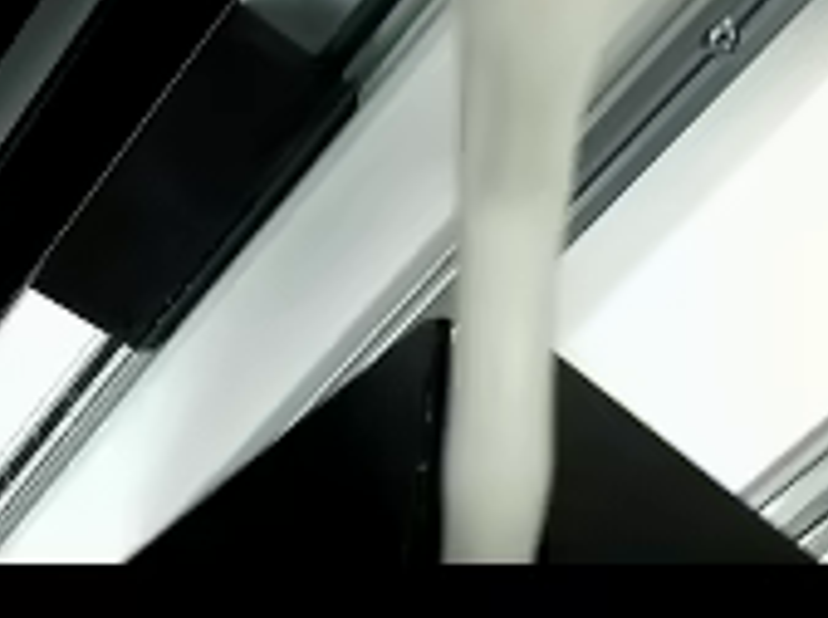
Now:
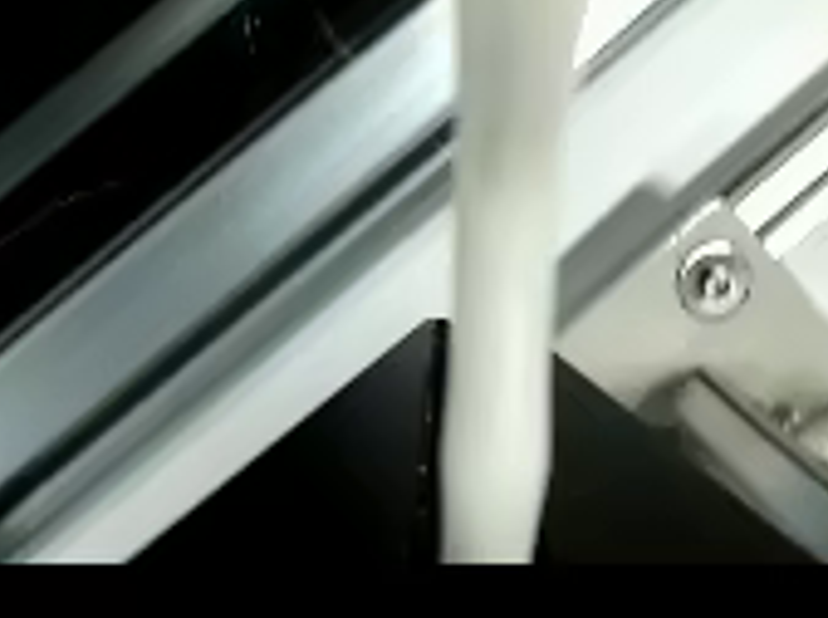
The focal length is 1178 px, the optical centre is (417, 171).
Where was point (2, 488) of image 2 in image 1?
[353, 7]
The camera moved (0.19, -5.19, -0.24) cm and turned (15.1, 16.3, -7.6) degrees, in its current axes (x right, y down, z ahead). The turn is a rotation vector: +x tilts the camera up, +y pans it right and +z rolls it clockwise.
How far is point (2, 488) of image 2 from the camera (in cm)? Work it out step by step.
In image 1: (353, 7)
Lens distortion: small
Corrected for the turn = (353, 7) rotated by (-15.1, -16.3, 7.6) degrees = (4, 289)
Disparity in y = 289 - 488 = -199 px
Pixels from centre = 289 - 171 = 118 px
Depth = (focal length * move down - pixels from centre * move ahead) / disparity = (1178 * (-5.19) - 118 * (-0.24)) / (-199) = (-6113.82 - (-28.32)) / (-199) = -6085.5 / (-199) = 30.6 cm
